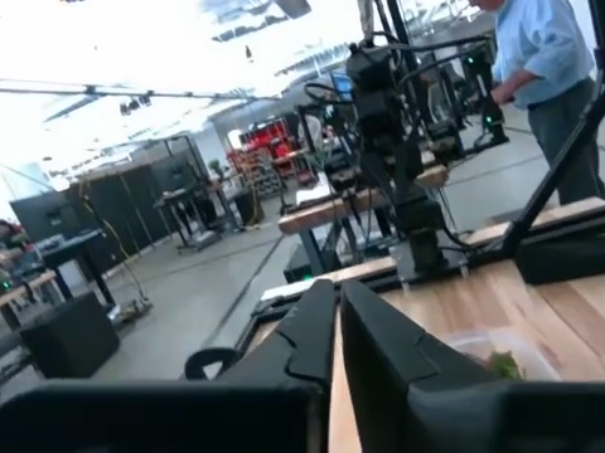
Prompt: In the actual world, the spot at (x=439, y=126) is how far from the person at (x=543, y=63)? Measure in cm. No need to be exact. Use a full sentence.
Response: distance from the spot at (x=439, y=126) to the person at (x=543, y=63) is roughly 137 cm

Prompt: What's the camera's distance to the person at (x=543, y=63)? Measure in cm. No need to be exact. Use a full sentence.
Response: The camera sees the person at (x=543, y=63) at a depth of 157 cm.

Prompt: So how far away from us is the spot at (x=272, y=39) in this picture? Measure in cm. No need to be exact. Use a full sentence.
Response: The spot at (x=272, y=39) lies at roughly 479 cm from the camera.

